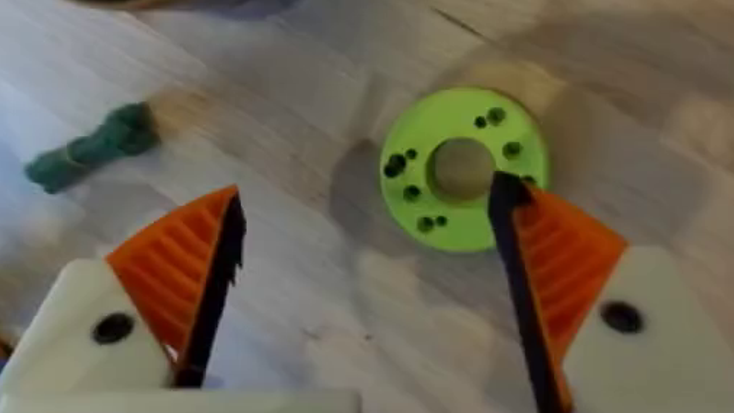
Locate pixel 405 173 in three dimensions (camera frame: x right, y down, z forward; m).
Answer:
(0.022, -0.019, 0.306)

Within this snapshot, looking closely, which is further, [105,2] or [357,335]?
[357,335]

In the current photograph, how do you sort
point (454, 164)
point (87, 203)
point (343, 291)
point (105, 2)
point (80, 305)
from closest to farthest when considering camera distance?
1. point (80, 305)
2. point (105, 2)
3. point (454, 164)
4. point (343, 291)
5. point (87, 203)

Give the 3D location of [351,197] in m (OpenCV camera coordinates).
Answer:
(-0.010, -0.006, 0.338)

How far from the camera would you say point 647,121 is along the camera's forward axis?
0.281m

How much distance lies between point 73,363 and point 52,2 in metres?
0.377

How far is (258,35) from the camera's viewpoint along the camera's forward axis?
34.1 cm

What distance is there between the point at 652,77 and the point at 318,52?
18.8 cm

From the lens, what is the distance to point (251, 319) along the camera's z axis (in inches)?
14.72

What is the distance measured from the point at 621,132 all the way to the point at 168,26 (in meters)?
0.296

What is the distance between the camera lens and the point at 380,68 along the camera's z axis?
31.9 cm

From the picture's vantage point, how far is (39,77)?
1.322 feet

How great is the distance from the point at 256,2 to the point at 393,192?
0.506 feet

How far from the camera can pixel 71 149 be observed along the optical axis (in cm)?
37.5

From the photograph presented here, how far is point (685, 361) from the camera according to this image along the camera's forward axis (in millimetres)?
107

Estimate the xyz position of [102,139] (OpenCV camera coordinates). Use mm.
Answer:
(-185, -47, 363)

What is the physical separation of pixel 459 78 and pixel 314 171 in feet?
0.354

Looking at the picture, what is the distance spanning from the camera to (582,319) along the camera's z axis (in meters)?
0.118

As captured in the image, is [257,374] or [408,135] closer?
[408,135]

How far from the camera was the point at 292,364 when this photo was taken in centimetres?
37.0

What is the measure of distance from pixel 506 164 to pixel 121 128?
0.255 metres

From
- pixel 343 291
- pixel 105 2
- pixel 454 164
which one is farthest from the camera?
pixel 343 291
